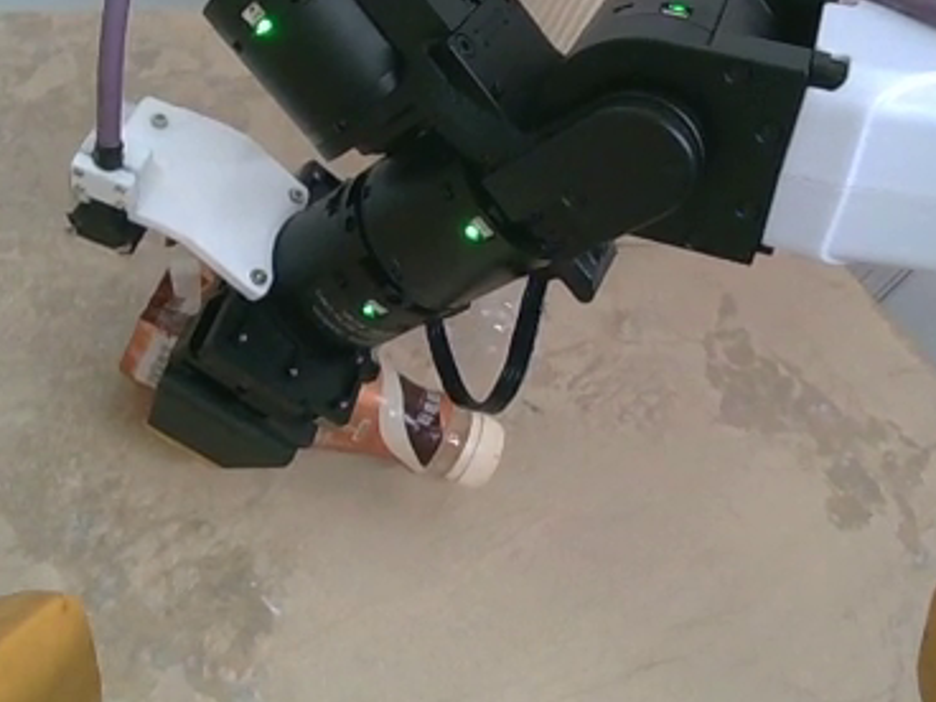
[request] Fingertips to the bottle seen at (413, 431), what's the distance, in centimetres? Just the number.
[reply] 33.0
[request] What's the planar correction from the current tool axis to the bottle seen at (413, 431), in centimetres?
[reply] 3.6 left / 17.6 down
